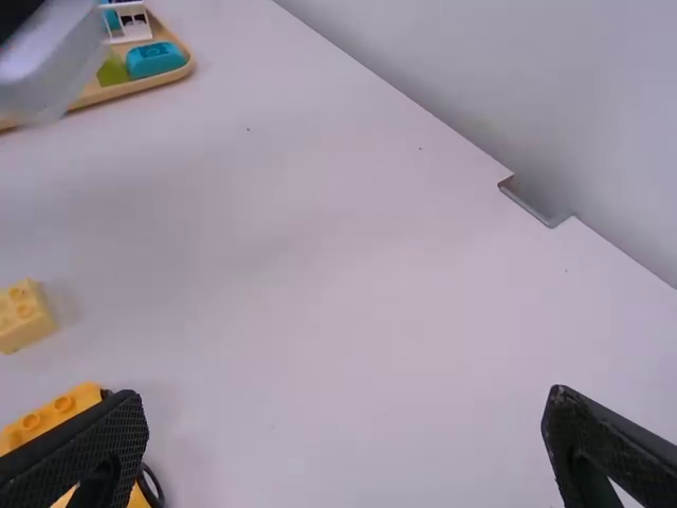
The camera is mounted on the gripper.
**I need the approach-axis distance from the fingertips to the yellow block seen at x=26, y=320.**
Approximately 147 mm

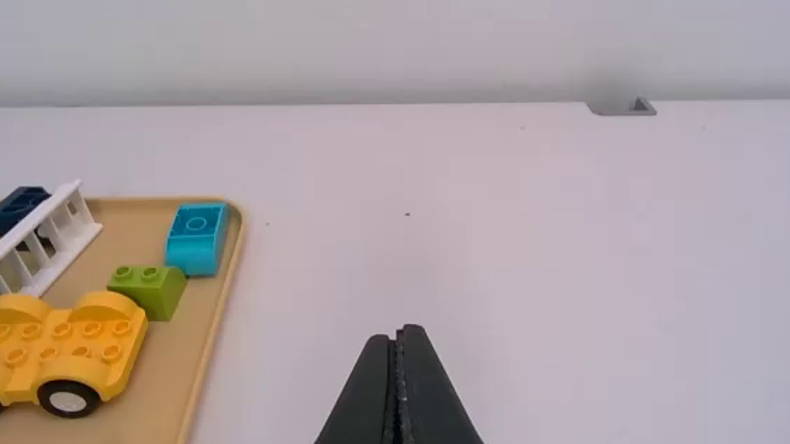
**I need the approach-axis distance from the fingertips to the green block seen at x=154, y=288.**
Approximately 183 mm

